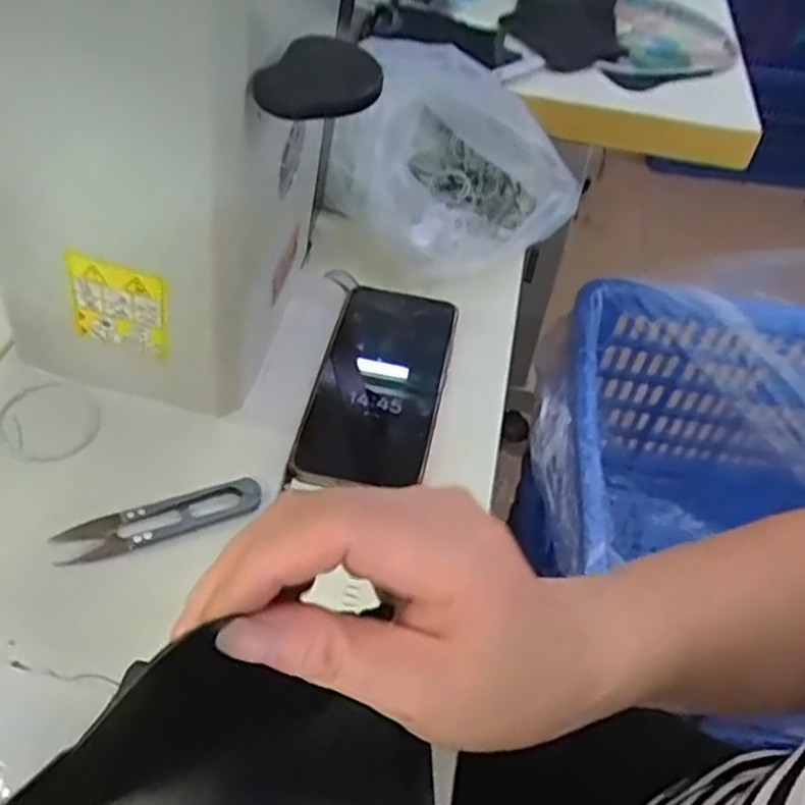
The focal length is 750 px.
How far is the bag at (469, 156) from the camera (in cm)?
55.4
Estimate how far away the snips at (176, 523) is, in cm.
39.1
